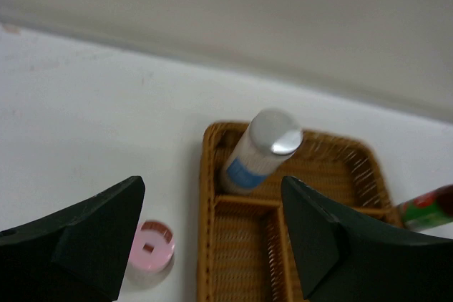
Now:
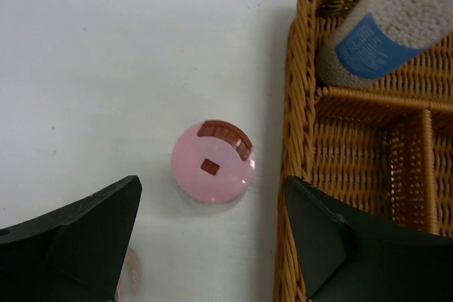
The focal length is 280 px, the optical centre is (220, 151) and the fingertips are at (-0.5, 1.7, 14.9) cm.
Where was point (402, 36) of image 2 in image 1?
[254, 169]
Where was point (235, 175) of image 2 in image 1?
[163, 253]
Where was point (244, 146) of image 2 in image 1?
[168, 234]
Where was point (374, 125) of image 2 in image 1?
[257, 217]
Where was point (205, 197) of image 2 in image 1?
[146, 266]
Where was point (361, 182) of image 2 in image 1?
[251, 256]
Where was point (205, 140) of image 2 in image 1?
[145, 232]
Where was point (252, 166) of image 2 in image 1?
[173, 247]
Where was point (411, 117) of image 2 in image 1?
[274, 211]
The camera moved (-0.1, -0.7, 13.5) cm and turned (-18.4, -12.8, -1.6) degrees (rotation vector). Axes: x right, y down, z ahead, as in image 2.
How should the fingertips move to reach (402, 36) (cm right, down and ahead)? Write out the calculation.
In image 1: (254, 169)
Lens distortion: small
With the camera's turn undone = (254, 169) rotated by (18.4, 12.8, 1.6) degrees = (324, 77)
Disparity in x = 324 − 402 = -78 px
Pixels from centre = 324 − 220 = 104 px
Depth = (focal length × move right − pixels from centre × move ahead) ÷ disparity = (280 × (-0.1) − 104 × 13.5) ÷ (-78) = (-28 − 1404) ÷ (-78) = -1432 ÷ (-78) = 18.4 cm
Right of the camera ≈ 12.2 cm
Down from the camera ≈ -7.6 cm
Offset = (right, down, depth) − fingertips = (12.2, -7.6, 18.4) − (-0.5, 1.7, 14.9) = (12.7, -9.3, 3.5) cm
If I closed now, would that point be between the fingertips? no
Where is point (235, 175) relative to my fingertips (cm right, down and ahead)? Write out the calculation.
In image 1: (163, 253)
Lens distortion: small, but the shift is too small to rely on once the turn is undone
Estimated depth ≈ 15.3 cm
Right of the camera = (x − centre x) × depth ÷ focal length = (235 − 220) × 15.3 ÷ 280 = 0.8 cm
Down from the camera = (y − centre y) × depth ÷ focal length = (175 − 151) × 15.3 ÷ 280 = 1.3 cm
Offset = (right, down, depth) − fingertips = (0.8, 1.3, 15.3) − (-0.5, 1.7, 14.9) = (1.3, -0.4, 0.4) cm
If I closed now, would that point be between the fingertips? yes
